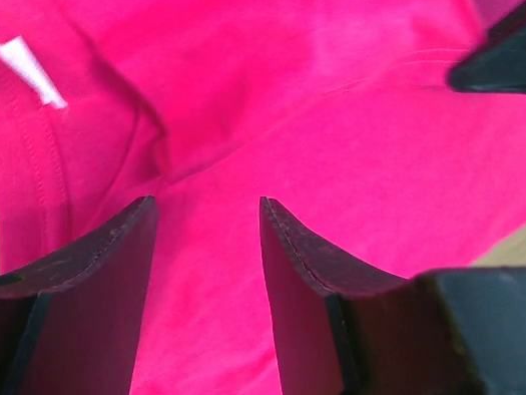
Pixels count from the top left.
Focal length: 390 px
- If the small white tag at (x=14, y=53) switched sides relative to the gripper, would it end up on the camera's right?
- yes
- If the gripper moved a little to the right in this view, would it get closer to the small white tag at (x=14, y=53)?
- no
